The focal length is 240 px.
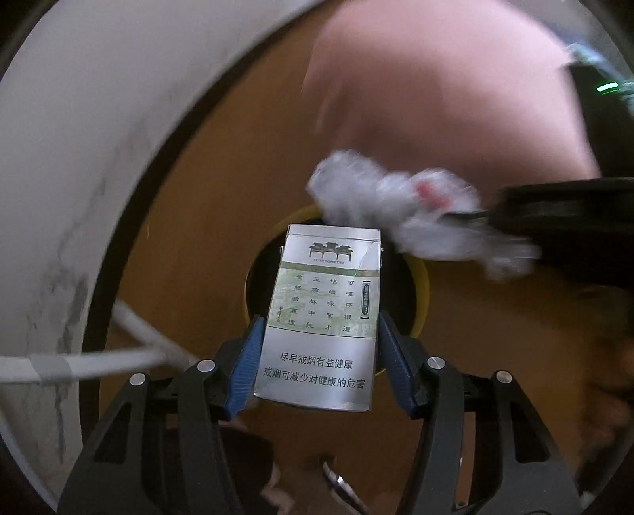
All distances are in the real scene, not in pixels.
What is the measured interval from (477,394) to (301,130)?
676 mm

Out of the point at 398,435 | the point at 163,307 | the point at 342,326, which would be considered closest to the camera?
the point at 342,326

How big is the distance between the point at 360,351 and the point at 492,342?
432 millimetres

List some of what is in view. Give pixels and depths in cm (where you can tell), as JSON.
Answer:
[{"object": "blurred bag", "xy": [396, 197]}, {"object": "yellow-rimmed trash bin", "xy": [419, 293]}, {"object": "floor", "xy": [495, 336], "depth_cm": 37.2}]

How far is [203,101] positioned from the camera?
0.657 metres

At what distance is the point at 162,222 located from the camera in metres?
0.563

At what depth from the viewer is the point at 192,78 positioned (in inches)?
22.83

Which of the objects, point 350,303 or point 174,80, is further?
point 174,80

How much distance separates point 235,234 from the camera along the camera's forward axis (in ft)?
1.777

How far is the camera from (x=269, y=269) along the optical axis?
0.257 meters

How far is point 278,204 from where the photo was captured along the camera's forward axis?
1.815ft

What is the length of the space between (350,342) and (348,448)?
17.59 inches

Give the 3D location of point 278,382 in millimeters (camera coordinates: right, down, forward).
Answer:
(-20, 64, 116)

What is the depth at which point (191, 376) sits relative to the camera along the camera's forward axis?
0.068m

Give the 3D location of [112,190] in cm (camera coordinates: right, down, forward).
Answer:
(-59.1, -20.0, 50.3)

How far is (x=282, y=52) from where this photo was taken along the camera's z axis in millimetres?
724

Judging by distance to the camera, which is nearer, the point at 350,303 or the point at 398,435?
the point at 350,303

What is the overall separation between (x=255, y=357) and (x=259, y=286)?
16.2 cm
